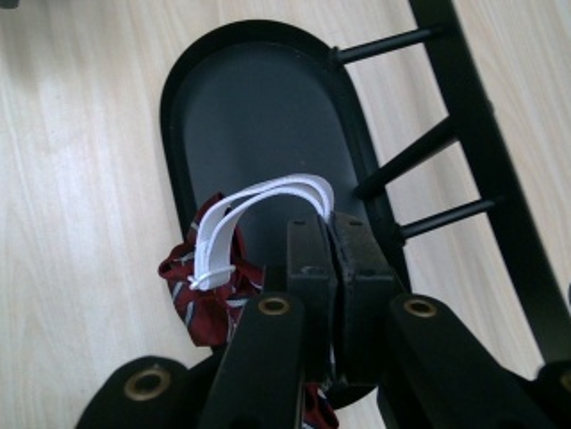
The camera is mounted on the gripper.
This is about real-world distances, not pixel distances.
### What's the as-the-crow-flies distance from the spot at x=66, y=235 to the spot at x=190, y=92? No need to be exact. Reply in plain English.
In the real scene, the spot at x=66, y=235 and the spot at x=190, y=92 are separated by 0.15 m, point to point.

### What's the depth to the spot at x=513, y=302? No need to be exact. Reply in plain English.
The distance from the camera to the spot at x=513, y=302 is 0.33 m.

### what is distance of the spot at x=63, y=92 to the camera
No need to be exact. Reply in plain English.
The spot at x=63, y=92 appears at a camera distance of 0.31 m.

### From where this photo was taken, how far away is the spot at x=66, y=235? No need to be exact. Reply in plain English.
The spot at x=66, y=235 sits 0.30 m from the camera.

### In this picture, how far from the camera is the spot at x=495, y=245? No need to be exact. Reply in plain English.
The spot at x=495, y=245 is at a depth of 0.33 m.

